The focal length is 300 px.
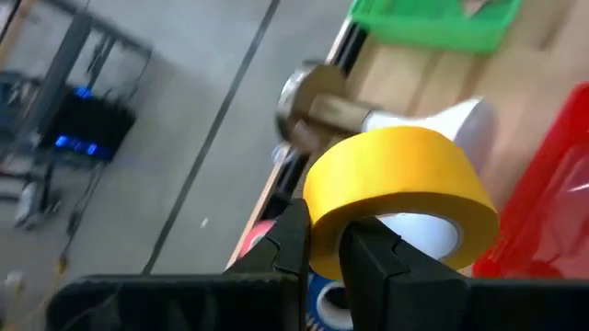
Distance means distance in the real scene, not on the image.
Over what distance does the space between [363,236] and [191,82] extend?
2.363m

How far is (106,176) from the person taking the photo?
8.275ft

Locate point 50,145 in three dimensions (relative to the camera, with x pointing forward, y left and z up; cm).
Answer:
(209.5, 175.5, 15.8)

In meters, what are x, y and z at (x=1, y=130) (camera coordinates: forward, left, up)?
(2.110, 2.113, 0.271)

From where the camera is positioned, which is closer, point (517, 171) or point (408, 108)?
point (517, 171)

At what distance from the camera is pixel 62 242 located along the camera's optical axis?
103.70 inches

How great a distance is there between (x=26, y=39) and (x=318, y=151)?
2.842 meters

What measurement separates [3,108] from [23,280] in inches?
67.19

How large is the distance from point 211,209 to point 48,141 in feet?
4.533

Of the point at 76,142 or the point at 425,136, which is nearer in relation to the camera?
the point at 425,136

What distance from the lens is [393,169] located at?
0.077 metres

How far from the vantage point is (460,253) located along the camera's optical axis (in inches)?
3.97

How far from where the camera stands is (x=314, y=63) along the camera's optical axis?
0.293 m

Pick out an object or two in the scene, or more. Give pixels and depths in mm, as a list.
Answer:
- yellow tape roll (396, 185): 74 mm

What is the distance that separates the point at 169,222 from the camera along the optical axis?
190.5 cm

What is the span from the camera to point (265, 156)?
1.586m

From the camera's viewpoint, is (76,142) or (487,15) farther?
(76,142)

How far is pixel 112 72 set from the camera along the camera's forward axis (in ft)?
8.489
